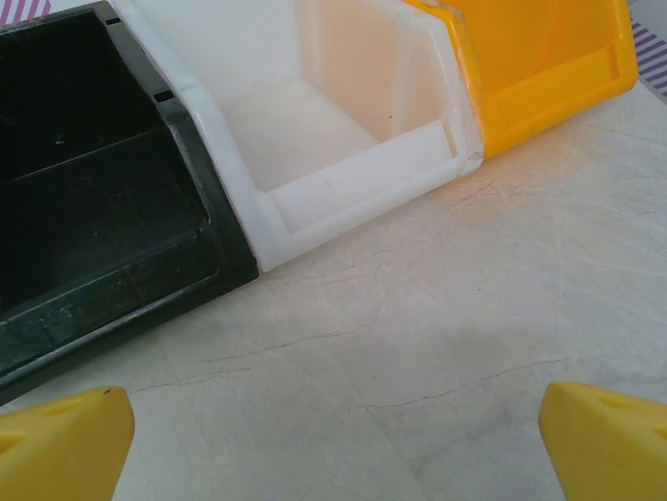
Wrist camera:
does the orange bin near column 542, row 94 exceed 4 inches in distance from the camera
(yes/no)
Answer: yes
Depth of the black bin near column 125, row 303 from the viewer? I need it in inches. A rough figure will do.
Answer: about 6 inches
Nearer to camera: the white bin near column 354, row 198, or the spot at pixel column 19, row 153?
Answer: the white bin near column 354, row 198
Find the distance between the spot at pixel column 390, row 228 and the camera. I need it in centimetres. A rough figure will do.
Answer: about 21 centimetres
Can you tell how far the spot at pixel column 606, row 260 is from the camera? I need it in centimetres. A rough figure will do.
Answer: about 19 centimetres
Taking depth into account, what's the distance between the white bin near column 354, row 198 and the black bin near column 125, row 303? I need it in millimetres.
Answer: about 100 millimetres
